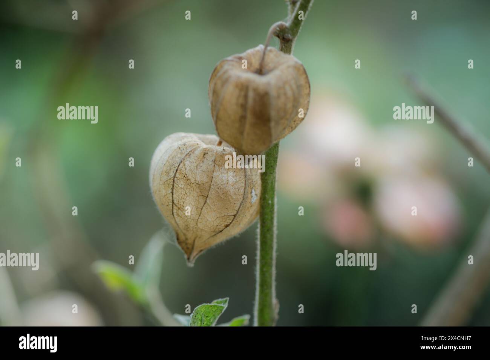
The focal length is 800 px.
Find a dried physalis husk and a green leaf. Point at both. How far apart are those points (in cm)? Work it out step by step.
Dried physalis husk: pixel (202, 190), depth ~ 22.2 cm
Green leaf: pixel (150, 262), depth ~ 30.0 cm
Gap in the image plane ~ 3.6 cm
Depth gap = 30.0 - 22.2 = 7.8 cm
Total distance = sqrt(gap in the image plane**2 + depth gap**2) = sqrt(3.6**2 + 7.8**2) = 8.6 cm
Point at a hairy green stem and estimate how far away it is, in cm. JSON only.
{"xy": [266, 243], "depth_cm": 21.7}
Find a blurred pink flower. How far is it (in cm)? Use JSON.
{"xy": [427, 209], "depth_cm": 40.8}
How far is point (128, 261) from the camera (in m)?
0.51
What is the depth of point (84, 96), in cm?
54.4
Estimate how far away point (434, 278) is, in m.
0.47
